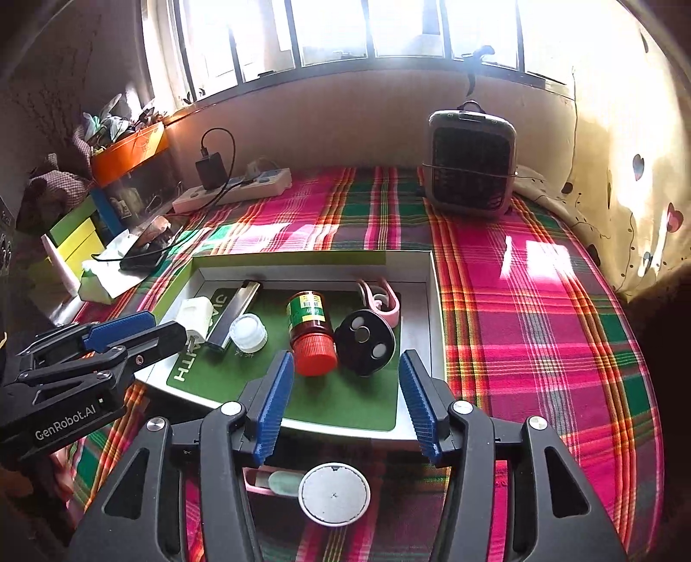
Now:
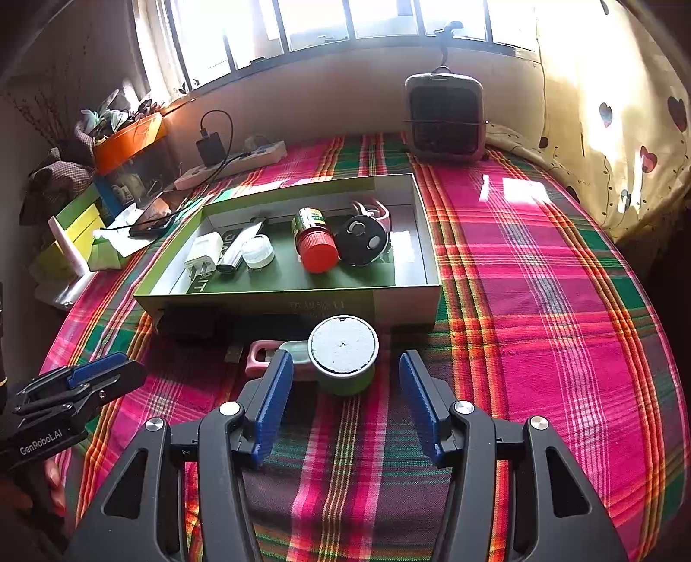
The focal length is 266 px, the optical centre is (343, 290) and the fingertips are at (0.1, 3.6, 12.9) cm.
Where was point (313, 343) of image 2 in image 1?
[303, 492]
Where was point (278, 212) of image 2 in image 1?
[274, 276]
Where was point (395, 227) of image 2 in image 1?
[405, 317]
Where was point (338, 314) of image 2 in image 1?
[331, 460]
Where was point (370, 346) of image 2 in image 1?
[361, 499]
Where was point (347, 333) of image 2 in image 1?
[338, 485]
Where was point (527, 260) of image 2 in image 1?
[542, 366]
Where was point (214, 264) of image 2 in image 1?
[203, 338]
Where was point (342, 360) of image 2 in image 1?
[332, 512]
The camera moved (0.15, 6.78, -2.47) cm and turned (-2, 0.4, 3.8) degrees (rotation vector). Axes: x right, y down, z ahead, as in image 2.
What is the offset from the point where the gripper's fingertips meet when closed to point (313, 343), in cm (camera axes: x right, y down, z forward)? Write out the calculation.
Same point in image 1: (303, 492)
Lens distortion: too large to triangulate
Depth by eye ≈ 12.7 cm
Right of the camera = (x − centre x) × depth / focal length = (313 − 343) × 12.7 / 266 = -1.4 cm
Down from the camera = (y − centre y) × depth / focal length = (343 − 290) × 12.7 / 266 = 2.5 cm
Offset = (right, down, depth) − fingertips = (-1.4, 2.5, 12.7) − (0.1, 3.6, 12.9) = (-1.5, -1.1, -0.2) cm
Between the fingers? maybe
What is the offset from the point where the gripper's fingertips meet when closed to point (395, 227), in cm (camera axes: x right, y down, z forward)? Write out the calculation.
Same point in image 1: (405, 317)
Lens distortion: small
Corrected for the turn = (405, 317) rotated by (2, -0.4, -3.8) degrees = (404, 304)
Shift in y = 304 − 227 = 77 px
Pixels from centre = 304 − 290 = 14 px
Depth = (focal length × move down − pixels from centre × move ahead) / shift = (266 × 6.78 − 14 × (-2.47)) / 77 = (1803.48 − (-34.58)) / 77 = 1838.06 / 77 = 23.9 cm
Right of the camera ≈ 4.8 cm
Down from the camera ≈ -5.8 cm
Offset = (right, down, depth) − fingertips = (4.8, -5.8, 23.9) − (0.1, 3.6, 12.9) = (4.7, -9.4, 11.0) cm
Between the fingers? no
